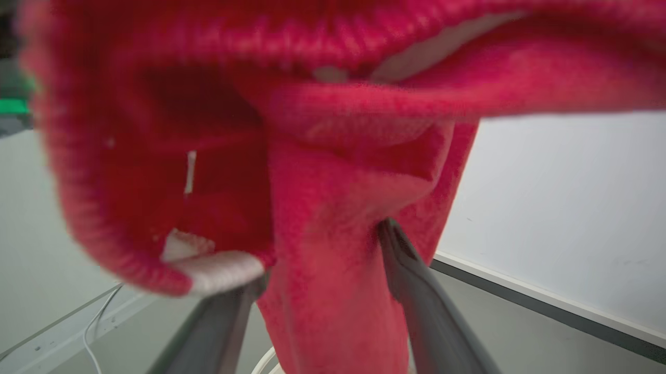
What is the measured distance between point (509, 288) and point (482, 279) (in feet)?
0.213

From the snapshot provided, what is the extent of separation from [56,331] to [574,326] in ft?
3.324

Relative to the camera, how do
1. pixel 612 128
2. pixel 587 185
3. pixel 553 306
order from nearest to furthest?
pixel 612 128, pixel 587 185, pixel 553 306

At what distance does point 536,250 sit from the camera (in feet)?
1.816

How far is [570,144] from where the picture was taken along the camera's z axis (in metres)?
0.433

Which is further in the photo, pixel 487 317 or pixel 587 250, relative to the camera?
pixel 487 317

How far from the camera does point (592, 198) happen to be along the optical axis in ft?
1.465

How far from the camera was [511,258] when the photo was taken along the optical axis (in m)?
0.601

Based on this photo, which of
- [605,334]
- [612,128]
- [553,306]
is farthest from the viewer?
[553,306]

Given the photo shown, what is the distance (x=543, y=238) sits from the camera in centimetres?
53.3

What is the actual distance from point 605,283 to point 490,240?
0.223 metres

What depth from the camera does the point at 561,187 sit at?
0.471 metres

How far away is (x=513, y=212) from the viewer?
551mm

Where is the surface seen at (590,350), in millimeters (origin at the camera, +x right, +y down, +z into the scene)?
(526, 296, 490)

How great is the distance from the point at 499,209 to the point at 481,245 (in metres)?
0.115

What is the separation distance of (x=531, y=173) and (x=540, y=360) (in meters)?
0.376

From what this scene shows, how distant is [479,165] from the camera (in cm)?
55.2

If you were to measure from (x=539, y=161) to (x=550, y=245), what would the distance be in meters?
0.193

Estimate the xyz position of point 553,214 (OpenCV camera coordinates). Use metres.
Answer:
(0.443, 0.017, 0.500)

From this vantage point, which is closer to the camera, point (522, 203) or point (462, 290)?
point (522, 203)

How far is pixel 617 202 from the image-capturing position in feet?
1.394

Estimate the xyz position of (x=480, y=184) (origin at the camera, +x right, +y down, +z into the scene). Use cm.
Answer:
(33.0, -4.9, 56.9)

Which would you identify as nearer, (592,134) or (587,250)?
(592,134)
